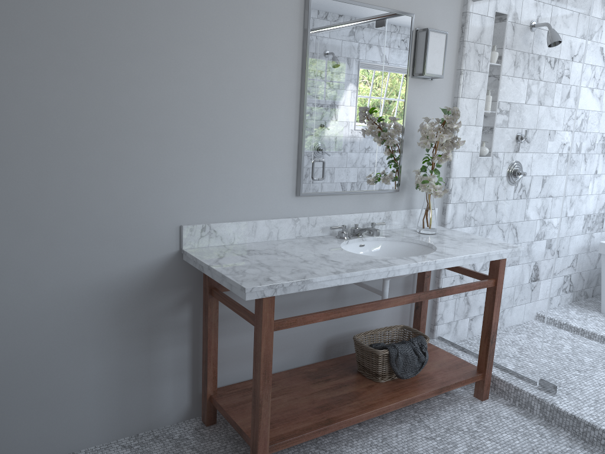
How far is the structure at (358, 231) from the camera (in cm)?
283.9
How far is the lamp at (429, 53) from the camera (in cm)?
295.0
